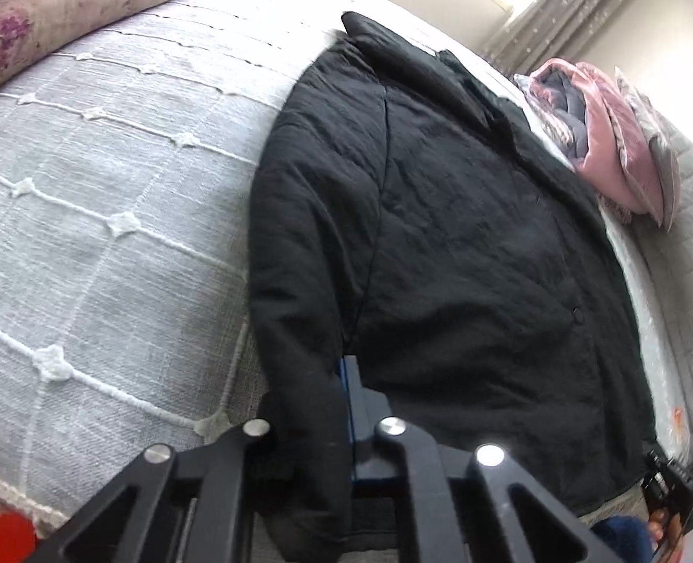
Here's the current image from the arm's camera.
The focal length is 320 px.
Hey, which is nearer the camera, the point at (497, 298) or the point at (561, 101)?
Answer:
the point at (497, 298)
Check which of the point at (363, 160) and the point at (522, 278) is farther from the camera.
Answer:
the point at (522, 278)
How far does the point at (555, 249) lie from the point of view of this shot in cm?
Answer:
28 cm
